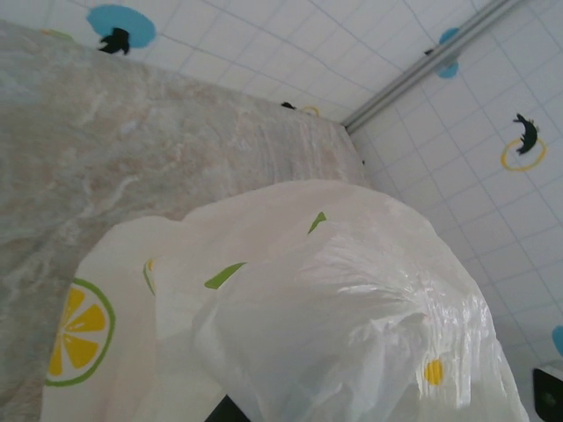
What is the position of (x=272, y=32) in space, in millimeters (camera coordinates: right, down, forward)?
(-14, -299, 570)

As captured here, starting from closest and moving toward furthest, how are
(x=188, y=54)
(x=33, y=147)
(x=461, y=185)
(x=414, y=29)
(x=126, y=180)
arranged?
1. (x=33, y=147)
2. (x=126, y=180)
3. (x=188, y=54)
4. (x=414, y=29)
5. (x=461, y=185)

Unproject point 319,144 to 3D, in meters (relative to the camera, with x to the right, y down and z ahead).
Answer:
(0.087, -0.150, 0.759)

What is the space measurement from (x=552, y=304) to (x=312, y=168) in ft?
1.793

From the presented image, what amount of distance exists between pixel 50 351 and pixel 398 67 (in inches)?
32.85

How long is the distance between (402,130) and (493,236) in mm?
325

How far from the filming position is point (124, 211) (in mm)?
369

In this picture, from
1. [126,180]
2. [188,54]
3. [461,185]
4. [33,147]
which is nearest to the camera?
[33,147]

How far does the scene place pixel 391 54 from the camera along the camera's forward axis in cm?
75.0

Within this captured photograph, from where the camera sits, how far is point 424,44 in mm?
758

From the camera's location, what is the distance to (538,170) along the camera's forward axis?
0.687 metres

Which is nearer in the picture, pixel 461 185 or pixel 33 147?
pixel 33 147

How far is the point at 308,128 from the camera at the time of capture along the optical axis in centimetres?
76.0

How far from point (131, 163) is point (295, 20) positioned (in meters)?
0.364

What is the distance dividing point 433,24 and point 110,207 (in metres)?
0.717

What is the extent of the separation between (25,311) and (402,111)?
85.1cm

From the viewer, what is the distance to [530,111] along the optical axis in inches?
27.34

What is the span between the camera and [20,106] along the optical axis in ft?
1.138

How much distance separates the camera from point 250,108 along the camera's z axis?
0.639 meters

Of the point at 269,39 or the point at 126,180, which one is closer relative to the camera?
the point at 126,180

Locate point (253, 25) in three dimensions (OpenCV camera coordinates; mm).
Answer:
(-42, -296, 543)

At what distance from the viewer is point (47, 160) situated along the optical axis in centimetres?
33.9

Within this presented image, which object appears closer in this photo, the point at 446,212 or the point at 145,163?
the point at 145,163
